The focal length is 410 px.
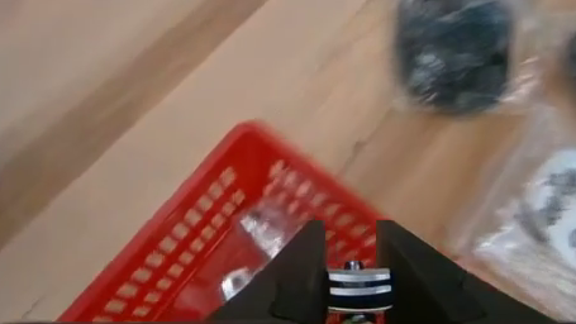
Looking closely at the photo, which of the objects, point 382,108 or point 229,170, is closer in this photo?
point 229,170

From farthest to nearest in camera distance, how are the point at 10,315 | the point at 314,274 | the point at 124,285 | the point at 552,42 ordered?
the point at 552,42 → the point at 10,315 → the point at 124,285 → the point at 314,274

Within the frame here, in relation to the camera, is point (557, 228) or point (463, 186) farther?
point (463, 186)

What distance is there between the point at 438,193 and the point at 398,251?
146mm

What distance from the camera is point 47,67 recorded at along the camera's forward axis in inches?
8.80

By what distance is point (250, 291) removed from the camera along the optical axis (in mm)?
67

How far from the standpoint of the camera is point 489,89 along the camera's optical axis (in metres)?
0.232

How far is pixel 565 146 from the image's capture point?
23.1 cm

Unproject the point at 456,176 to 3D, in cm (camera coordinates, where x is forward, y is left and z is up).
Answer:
(22.1, -9.3, -0.8)

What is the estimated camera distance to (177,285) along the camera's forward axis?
0.610 feet

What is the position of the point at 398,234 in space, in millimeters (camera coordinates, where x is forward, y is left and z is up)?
(94, -26, -17)

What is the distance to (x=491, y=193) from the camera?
0.217 m

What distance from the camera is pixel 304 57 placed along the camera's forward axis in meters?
0.237

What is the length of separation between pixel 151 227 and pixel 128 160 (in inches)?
2.96

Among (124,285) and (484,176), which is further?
(484,176)

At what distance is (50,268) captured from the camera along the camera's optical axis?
7.60 inches

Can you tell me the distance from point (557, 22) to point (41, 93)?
0.313 m

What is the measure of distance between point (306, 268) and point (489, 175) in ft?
0.601

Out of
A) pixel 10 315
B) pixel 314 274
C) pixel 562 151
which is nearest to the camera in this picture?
pixel 314 274

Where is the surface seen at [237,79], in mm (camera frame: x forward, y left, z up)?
(230, 27, 46)

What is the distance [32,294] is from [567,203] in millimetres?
256

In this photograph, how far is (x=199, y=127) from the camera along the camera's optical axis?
0.219m

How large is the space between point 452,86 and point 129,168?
181mm
